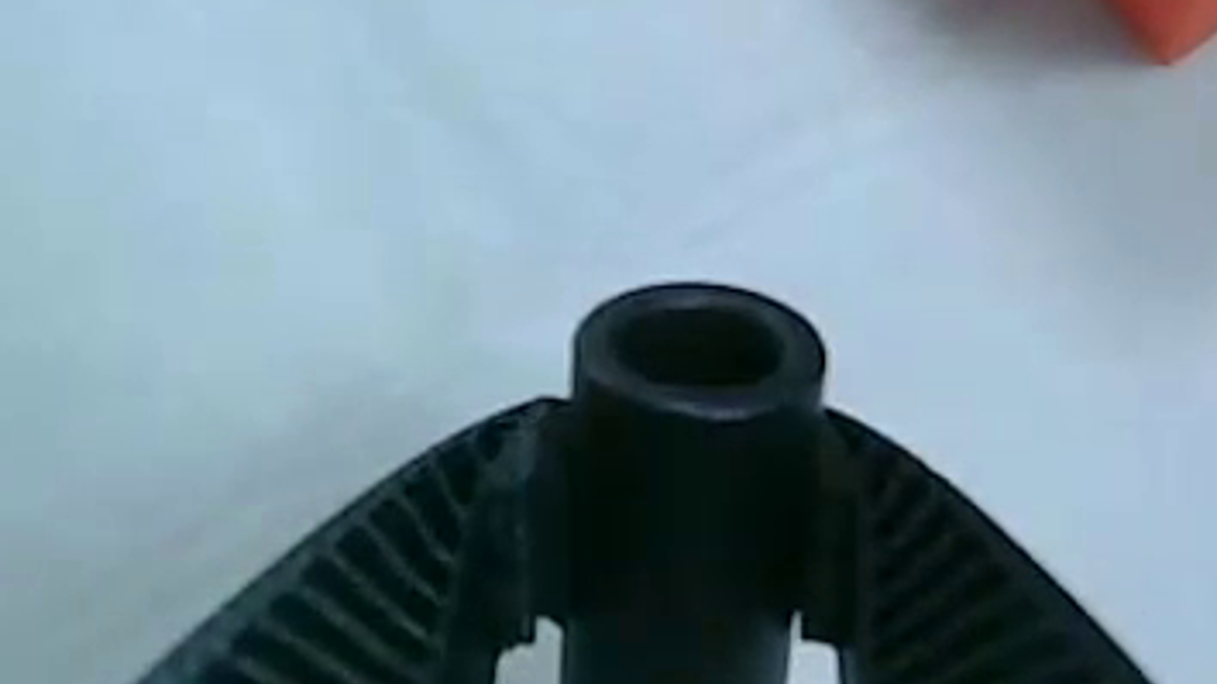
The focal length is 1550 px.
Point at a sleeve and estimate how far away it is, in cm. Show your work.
Pixel: (692, 589)
Edges: (562, 523), (815, 549)
Span in pixels = √((815 − 562)² + (549 − 523)²) = 254 px
Physical span ≈ 2.1 cm
Distance from the camera = focal length × physical span / span in pixels = 1550 × 2.1 / 254 = 12.8 cm
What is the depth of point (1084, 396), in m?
0.184
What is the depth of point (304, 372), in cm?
19.9
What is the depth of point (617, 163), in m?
0.198
